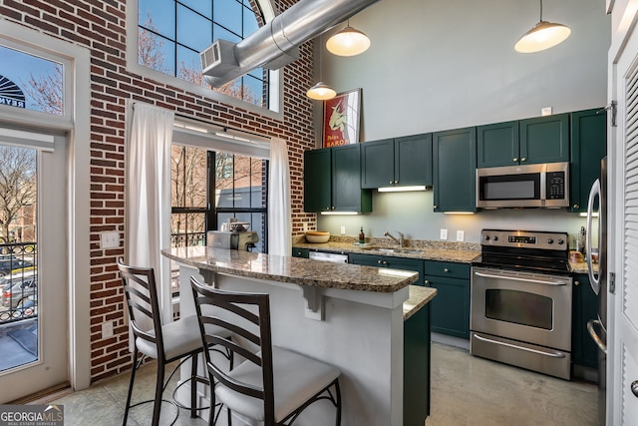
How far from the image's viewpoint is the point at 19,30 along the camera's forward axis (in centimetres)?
213

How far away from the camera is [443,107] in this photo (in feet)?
12.5

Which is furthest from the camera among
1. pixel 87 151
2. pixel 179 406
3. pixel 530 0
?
pixel 530 0

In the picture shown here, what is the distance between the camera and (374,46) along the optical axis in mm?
4320

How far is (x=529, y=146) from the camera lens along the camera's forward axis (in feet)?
9.84

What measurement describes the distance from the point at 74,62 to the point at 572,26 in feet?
14.9

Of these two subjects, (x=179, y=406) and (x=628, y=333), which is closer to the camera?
(x=628, y=333)

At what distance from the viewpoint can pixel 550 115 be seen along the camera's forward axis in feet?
9.59

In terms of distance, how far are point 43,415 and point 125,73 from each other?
2675mm

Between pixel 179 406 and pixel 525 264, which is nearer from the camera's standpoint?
pixel 179 406

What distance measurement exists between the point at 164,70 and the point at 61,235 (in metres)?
1.83

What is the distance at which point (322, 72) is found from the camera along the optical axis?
4840 mm

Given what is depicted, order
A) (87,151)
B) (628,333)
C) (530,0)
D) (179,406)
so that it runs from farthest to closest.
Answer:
1. (530,0)
2. (87,151)
3. (179,406)
4. (628,333)

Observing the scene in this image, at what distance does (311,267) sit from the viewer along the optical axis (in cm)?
154

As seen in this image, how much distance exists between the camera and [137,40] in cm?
279

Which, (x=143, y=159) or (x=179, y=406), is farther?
(x=143, y=159)

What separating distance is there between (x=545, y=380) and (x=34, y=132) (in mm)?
4479

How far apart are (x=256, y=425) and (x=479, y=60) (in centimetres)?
412

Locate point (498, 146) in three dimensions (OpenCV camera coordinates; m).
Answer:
(1.84, -0.68, 3.15)

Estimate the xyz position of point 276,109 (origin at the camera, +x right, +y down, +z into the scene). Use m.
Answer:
(-0.59, -1.44, 4.30)

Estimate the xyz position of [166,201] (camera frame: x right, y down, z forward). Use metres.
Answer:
(-1.44, -0.11, 2.92)

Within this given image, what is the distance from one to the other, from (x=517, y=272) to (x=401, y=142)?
6.26 feet

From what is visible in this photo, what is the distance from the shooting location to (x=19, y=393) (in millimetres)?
2264
